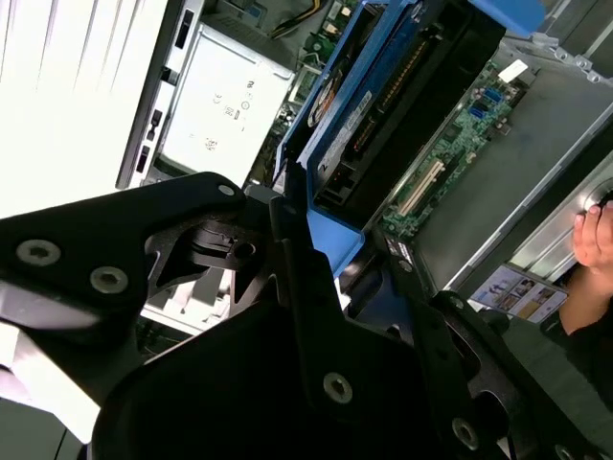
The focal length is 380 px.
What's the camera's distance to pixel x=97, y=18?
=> Around 266 millimetres
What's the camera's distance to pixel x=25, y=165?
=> Around 502 millimetres
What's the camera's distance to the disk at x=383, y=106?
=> Around 118 millimetres
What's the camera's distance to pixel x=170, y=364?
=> Around 63 millimetres
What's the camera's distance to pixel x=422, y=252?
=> Around 492 millimetres
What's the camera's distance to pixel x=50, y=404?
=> Around 65 millimetres
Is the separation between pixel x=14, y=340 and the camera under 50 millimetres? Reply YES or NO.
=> NO
